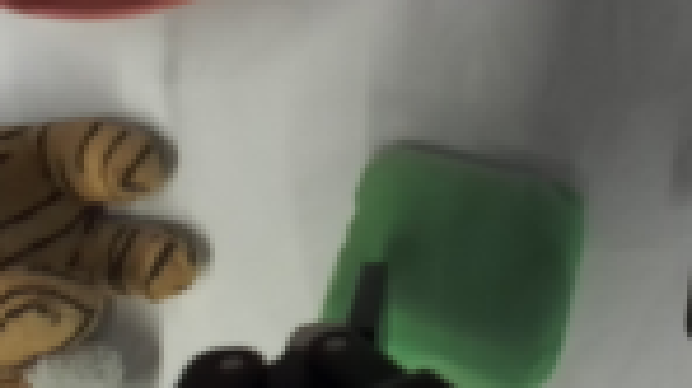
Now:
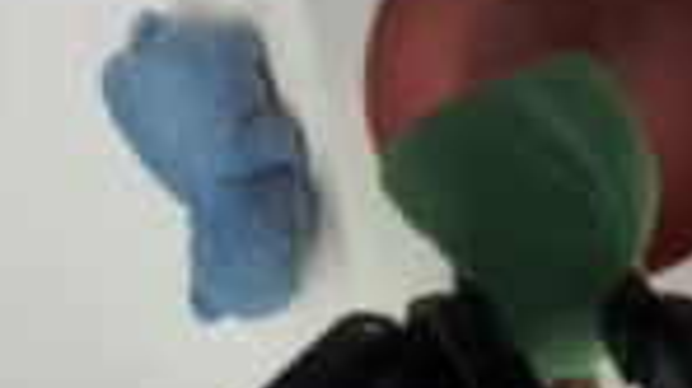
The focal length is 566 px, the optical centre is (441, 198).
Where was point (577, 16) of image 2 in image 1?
out of view
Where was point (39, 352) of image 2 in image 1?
out of view
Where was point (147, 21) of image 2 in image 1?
out of view
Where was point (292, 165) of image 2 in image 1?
out of view
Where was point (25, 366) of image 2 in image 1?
out of view
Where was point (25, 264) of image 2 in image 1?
out of view
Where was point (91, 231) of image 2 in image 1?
out of view
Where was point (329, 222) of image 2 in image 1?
out of view
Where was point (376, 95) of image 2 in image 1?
out of view
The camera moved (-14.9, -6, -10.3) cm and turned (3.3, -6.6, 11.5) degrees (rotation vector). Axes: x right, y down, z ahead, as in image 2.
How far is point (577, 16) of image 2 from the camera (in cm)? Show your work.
Match in image 1: out of view, so can't triangulate
Depth ≈ 27.5 cm
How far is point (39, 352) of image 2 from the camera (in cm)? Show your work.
Match in image 1: out of view, so can't triangulate
Depth ≈ 38.2 cm
